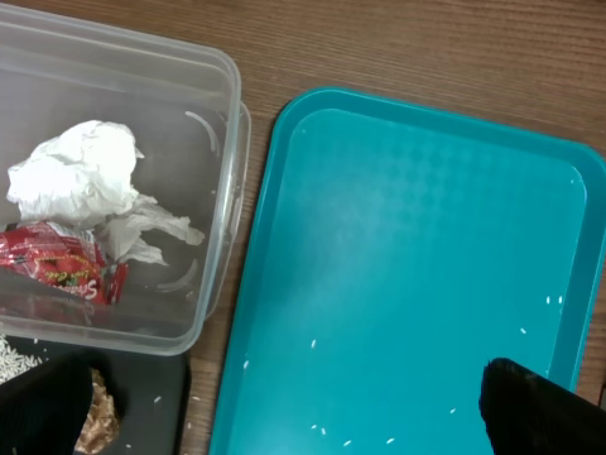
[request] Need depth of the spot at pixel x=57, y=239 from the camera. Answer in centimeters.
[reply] 28.0 centimetres
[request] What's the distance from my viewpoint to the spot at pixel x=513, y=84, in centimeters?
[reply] 36.9 centimetres
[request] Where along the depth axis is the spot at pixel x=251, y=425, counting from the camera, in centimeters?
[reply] 35.0 centimetres
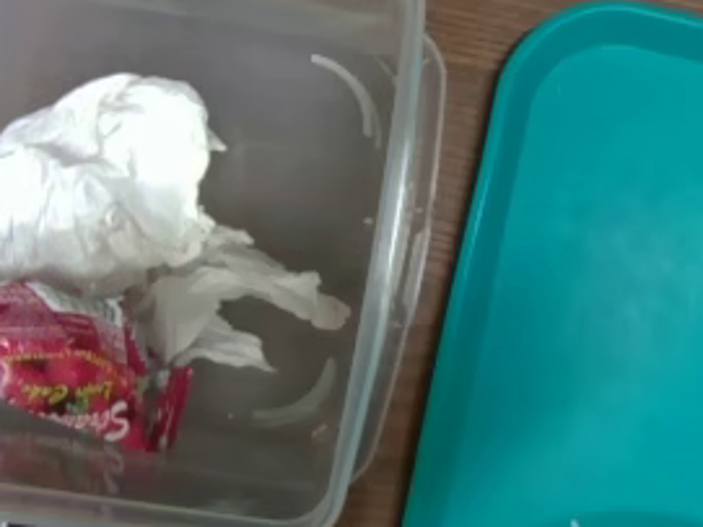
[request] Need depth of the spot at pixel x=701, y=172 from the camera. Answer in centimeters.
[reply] 33.1 centimetres
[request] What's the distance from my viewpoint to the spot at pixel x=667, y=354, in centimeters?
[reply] 33.3 centimetres
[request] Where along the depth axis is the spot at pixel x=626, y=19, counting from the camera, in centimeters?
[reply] 32.7 centimetres
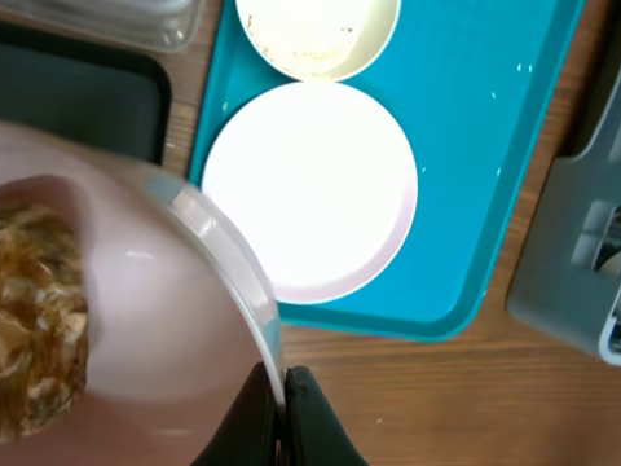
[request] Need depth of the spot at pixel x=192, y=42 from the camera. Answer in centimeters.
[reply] 32.3 centimetres
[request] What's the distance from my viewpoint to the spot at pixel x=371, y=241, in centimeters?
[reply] 39.2 centimetres
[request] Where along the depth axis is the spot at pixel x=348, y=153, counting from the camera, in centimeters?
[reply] 37.0 centimetres
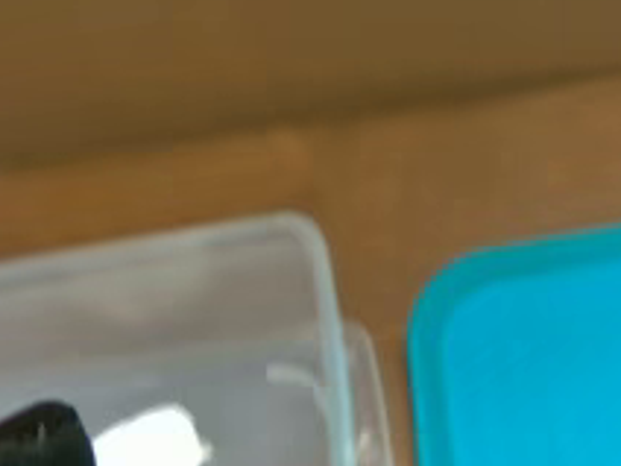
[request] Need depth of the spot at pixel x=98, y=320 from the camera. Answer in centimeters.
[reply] 49.8 centimetres
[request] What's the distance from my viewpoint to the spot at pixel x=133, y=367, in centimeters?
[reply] 53.0 centimetres
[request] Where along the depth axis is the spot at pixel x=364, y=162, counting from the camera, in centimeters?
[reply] 59.1 centimetres
